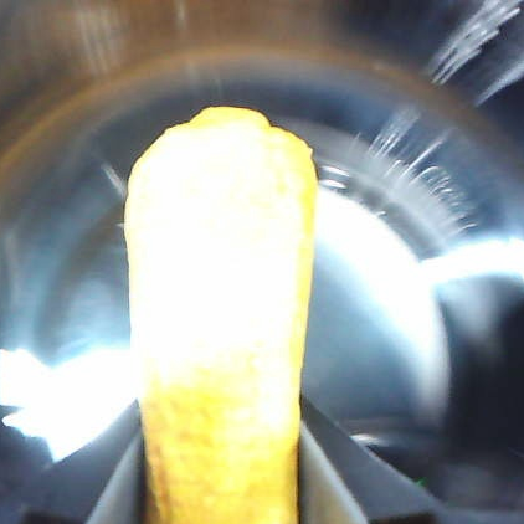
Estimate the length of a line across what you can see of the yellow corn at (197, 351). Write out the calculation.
True size ≈ 3.2 cm
Endpoints: (133, 351), (303, 351)
Size in pixels = 303 - 133 = 170 px
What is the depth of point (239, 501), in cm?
9.9
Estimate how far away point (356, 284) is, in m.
0.22
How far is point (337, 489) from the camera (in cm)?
8.9
